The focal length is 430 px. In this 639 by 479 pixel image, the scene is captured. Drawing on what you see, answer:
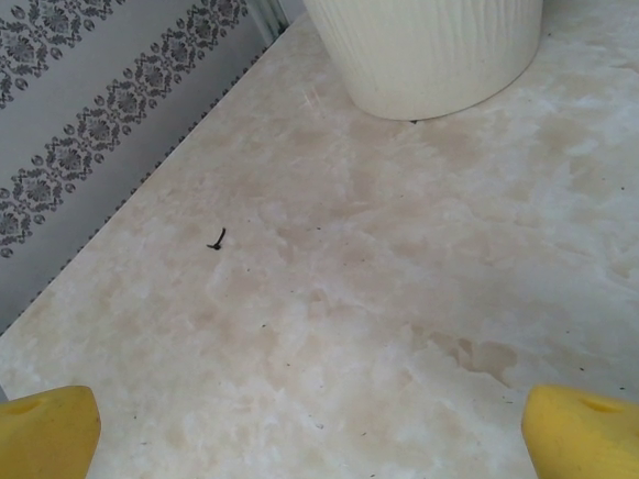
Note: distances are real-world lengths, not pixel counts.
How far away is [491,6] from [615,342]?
28.7 cm

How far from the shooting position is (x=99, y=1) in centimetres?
57.3

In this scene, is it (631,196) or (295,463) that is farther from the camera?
(631,196)

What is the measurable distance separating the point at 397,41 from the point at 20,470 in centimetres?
40.6

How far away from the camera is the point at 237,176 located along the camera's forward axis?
0.536m

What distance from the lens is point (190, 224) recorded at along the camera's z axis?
51.5 cm

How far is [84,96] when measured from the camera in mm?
592

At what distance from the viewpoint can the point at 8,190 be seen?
55.2 cm

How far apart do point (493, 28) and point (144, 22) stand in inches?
19.37

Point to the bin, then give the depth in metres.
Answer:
(428, 31), 0.380 metres

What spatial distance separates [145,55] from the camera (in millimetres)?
641

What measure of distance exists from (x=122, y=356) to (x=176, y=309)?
7.1 cm

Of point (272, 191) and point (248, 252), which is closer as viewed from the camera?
point (248, 252)

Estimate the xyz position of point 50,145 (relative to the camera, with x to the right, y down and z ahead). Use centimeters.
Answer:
(-36.6, -12.8, 57.5)

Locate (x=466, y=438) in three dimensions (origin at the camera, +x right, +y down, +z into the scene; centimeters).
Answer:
(9.4, 12.7, 27.4)

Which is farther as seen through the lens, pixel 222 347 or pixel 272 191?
pixel 272 191

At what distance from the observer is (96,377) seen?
1.404 ft

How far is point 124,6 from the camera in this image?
1.967 ft
